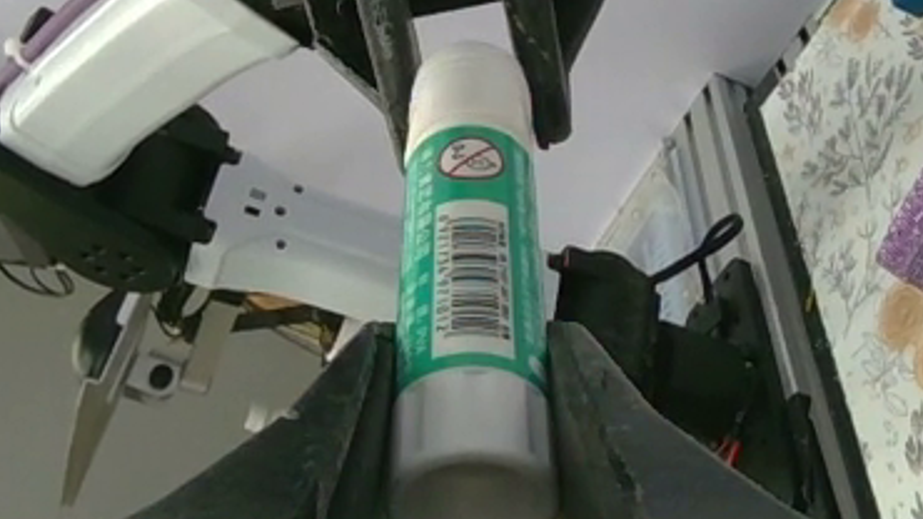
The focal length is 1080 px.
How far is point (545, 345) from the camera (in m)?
0.132
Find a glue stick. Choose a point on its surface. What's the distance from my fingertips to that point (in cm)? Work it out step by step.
Where the fingertips would meet: pixel (473, 337), depth ≈ 14.9 cm
Glue stick: pixel (472, 477), depth ≈ 11.5 cm
Ahead = object depth − fingertip depth = 11.5 − 14.9 = -3.4 cm
Right of the fingertips ≈ 0.0 cm
Down from the fingertips ≈ 1.1 cm
Total distance = √(ahead² + right² + down²) = √((-3.4)² + 0.0² + 1.1²) = 3.6 cm
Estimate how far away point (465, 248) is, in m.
0.137
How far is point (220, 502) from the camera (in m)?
0.082
